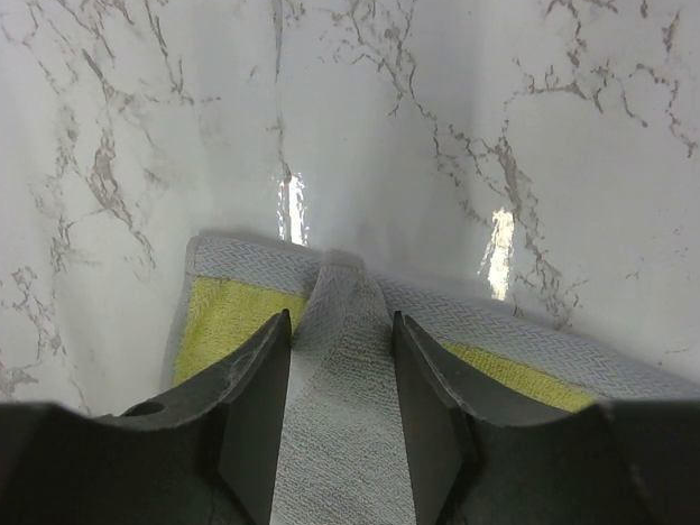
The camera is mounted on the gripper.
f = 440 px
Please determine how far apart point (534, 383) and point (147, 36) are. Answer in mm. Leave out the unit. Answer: 181
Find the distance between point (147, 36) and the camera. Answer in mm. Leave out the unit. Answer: 149
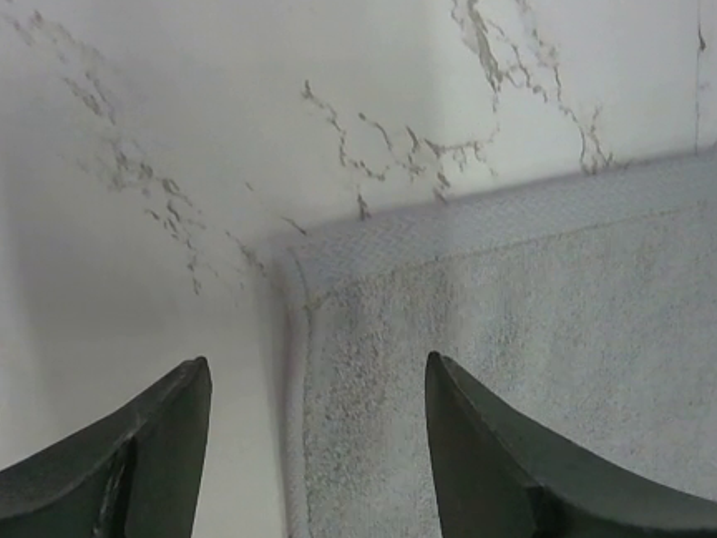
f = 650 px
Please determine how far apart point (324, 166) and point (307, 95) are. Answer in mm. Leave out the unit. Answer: 18
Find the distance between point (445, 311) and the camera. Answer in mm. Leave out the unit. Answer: 187
